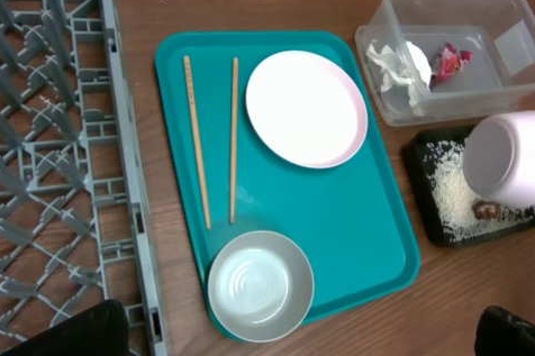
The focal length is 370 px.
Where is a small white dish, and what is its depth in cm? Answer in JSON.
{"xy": [304, 96], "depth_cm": 54.4}
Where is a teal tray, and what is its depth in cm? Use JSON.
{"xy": [333, 207], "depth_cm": 51.4}
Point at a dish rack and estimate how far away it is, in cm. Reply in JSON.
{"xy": [48, 253], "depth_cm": 35.7}
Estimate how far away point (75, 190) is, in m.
0.39
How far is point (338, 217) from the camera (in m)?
0.51
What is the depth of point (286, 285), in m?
0.45
